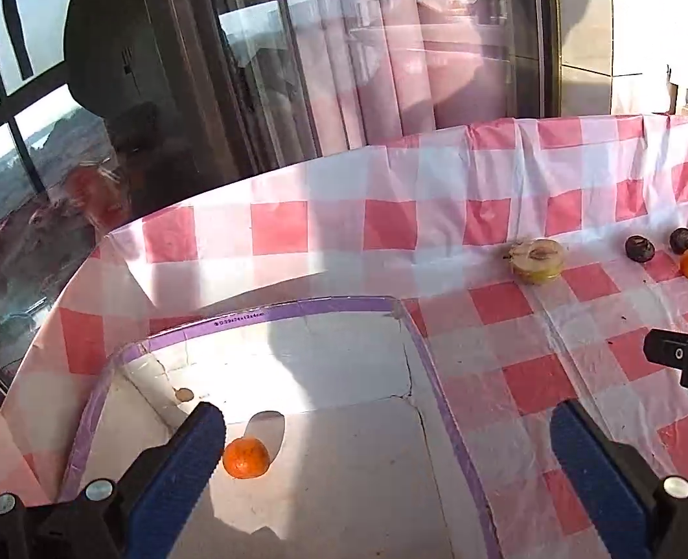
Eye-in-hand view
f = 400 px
<question>Please determine how far apart pixel x=641, y=26 and pixel x=198, y=441 are.
A. 0.378m B. 0.731m</question>
<answer>B. 0.731m</answer>
<question>What depth does the camera see pixel x=672, y=348 at?
A. 0.014m B. 0.030m C. 0.143m D. 0.066m</question>
<answer>C. 0.143m</answer>
<question>Report the depth value at pixel x=323, y=223.
A. 0.272m B. 0.189m C. 0.392m</question>
<answer>C. 0.392m</answer>
<question>What's the z-distance of pixel x=641, y=26 from the camera?
A. 0.266m B. 0.400m</question>
<answer>B. 0.400m</answer>
<question>Compare pixel x=198, y=441 with pixel x=409, y=299: which one is closer to the camera?
A. pixel x=198, y=441 B. pixel x=409, y=299</question>
<answer>A. pixel x=198, y=441</answer>
<question>Need depth of pixel x=241, y=497 from the camera.
A. 0.160m B. 0.287m</question>
<answer>B. 0.287m</answer>
